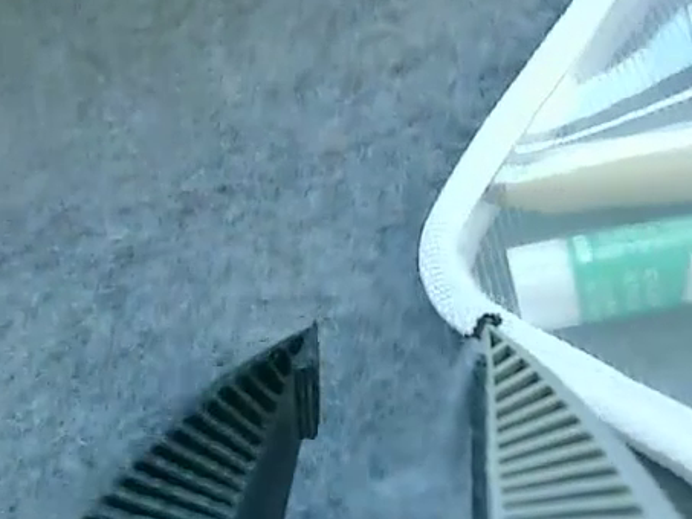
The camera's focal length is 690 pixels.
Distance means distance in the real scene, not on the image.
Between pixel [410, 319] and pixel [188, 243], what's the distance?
approx. 0.071 meters
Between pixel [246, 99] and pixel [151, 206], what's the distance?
approx. 0.044 meters
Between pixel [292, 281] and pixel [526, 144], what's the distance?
approx. 0.071 meters
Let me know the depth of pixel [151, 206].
approx. 0.209 meters
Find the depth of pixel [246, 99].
approx. 0.211 meters
